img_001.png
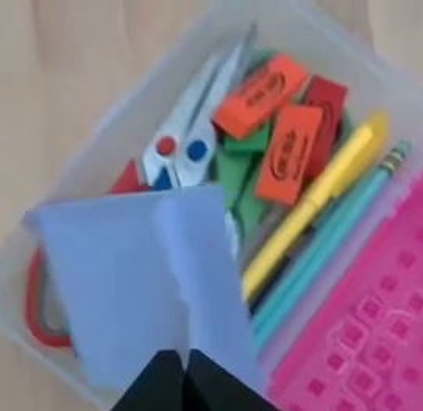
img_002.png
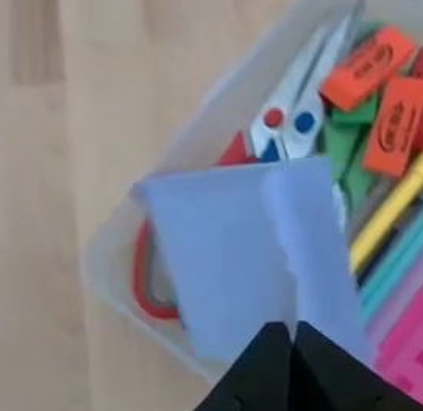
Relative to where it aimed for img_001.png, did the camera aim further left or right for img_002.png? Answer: left
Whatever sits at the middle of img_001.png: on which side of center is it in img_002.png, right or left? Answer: right
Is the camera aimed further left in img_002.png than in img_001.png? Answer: yes
